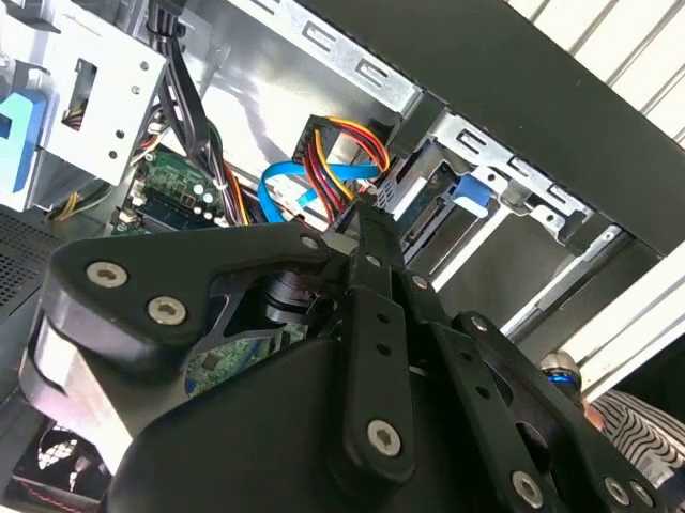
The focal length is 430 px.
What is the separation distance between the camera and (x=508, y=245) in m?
0.273

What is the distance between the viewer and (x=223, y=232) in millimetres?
98

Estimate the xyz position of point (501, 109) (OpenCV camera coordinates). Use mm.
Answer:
(59, -53, 154)

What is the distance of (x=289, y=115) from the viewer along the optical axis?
32.6cm

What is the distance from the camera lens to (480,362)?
9.3 cm

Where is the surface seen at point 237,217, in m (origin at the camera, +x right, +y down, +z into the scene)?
(-0.072, -0.026, 0.297)

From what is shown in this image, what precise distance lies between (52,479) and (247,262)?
34.4cm

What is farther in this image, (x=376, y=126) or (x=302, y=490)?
(x=376, y=126)

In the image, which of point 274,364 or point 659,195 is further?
point 659,195

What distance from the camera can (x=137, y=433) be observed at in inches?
2.42

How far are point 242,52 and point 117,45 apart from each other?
0.536 ft

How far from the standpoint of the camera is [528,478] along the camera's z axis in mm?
68

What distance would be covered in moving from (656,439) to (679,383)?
0.117 m

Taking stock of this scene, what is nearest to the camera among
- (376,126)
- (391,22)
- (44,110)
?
(391,22)

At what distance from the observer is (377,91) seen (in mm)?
156

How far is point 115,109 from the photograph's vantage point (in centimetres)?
16.6

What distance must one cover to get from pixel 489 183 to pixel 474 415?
0.131m

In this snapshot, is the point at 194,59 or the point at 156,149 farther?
the point at 156,149

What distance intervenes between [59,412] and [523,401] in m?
0.098

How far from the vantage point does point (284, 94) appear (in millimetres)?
318

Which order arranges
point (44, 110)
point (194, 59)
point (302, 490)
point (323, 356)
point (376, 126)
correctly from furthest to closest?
1. point (376, 126)
2. point (194, 59)
3. point (44, 110)
4. point (323, 356)
5. point (302, 490)

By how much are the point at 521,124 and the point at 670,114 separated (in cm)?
26.4

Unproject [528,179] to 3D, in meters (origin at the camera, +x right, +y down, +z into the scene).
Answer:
(0.077, -0.031, 0.172)
